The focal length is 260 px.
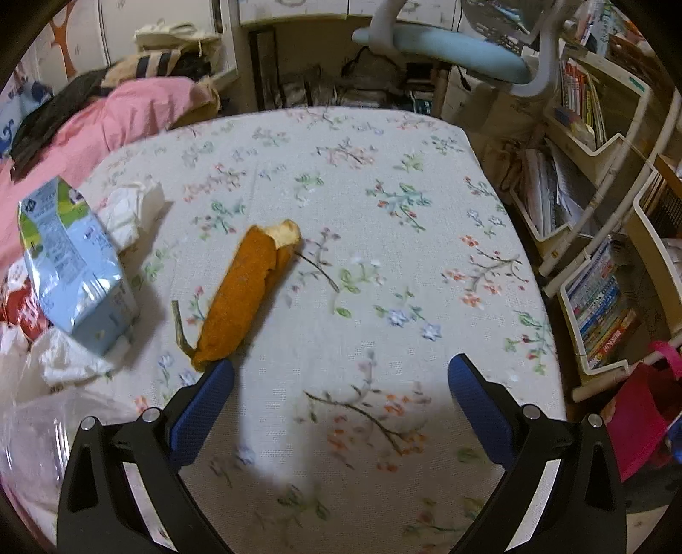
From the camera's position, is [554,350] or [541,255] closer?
[554,350]

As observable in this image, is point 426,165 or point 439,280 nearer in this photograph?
point 439,280

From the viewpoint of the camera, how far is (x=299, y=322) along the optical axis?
0.410 feet

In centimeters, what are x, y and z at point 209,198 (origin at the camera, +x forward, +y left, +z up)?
(17.6, 10.1, 6.8)

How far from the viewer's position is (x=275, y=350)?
11.7 cm

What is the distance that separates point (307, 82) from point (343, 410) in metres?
1.49

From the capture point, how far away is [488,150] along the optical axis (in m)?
0.67

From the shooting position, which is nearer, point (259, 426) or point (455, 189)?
point (259, 426)

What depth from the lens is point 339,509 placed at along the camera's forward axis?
0.08 meters

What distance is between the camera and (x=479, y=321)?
0.12m

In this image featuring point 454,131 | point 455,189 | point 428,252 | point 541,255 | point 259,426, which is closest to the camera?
point 259,426

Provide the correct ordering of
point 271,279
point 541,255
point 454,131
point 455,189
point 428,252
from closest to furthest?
1. point 271,279
2. point 428,252
3. point 455,189
4. point 454,131
5. point 541,255

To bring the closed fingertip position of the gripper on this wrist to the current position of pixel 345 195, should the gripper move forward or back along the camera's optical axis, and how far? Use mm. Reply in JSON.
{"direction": "forward", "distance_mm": 45}

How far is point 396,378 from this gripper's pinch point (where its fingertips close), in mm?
31

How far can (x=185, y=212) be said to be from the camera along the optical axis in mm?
169

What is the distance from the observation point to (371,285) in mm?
136

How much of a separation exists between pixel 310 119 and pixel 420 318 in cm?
24.3

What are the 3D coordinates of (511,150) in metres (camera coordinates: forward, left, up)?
(0.620, -0.544, 0.434)

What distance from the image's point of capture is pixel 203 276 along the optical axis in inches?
5.45

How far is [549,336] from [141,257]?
270mm

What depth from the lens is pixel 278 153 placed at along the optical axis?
208 mm

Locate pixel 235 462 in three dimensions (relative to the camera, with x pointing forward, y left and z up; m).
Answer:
(0.088, 0.045, -0.076)

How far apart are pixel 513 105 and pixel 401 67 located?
35.80 inches

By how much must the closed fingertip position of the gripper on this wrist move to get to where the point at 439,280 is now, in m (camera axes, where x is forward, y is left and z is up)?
(0.008, -0.053, 0.040)

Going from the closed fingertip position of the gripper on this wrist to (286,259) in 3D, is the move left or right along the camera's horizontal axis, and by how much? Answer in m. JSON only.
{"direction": "left", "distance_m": 0.027}

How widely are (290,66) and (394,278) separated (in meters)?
1.62

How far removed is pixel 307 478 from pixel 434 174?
0.22 metres
